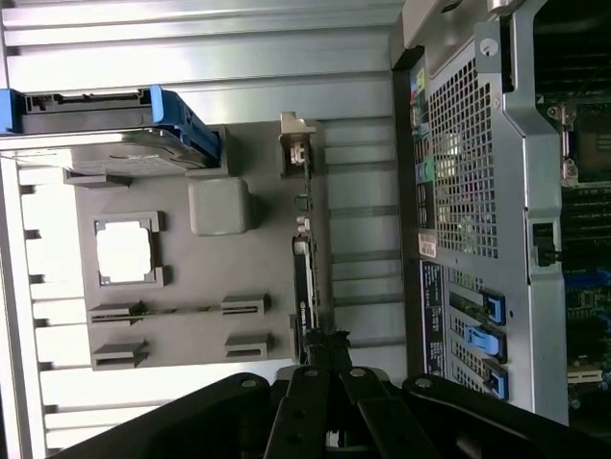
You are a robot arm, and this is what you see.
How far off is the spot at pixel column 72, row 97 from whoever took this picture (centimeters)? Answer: 17.3
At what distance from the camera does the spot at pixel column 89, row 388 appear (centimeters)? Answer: 34.3
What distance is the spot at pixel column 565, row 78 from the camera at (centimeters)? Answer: 31.8
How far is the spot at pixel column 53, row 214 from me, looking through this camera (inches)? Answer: 13.3
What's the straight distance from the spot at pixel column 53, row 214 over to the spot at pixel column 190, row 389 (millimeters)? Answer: 202
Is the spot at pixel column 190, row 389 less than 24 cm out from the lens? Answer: no
